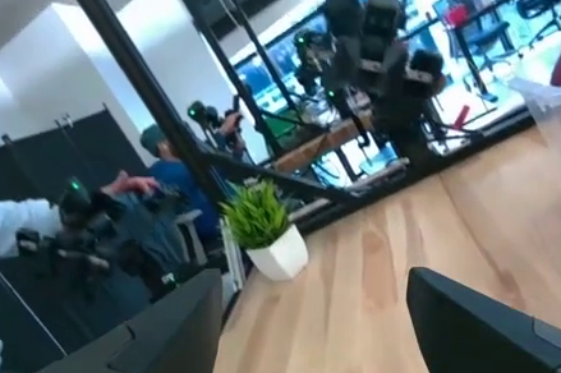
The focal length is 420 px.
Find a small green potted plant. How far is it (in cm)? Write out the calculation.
Location: (267, 236)
Edge pixels: (241, 187), (290, 279)
Span in pixels = √((290 − 241)² + (279 − 187)²) = 104 px
Real span ≈ 16.1 cm
Distance = focal length × real span / span in pixels = 420 × 16.1 / 104 = 65.0 cm
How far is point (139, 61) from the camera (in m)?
0.733
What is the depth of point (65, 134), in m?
3.261
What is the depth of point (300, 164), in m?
1.893
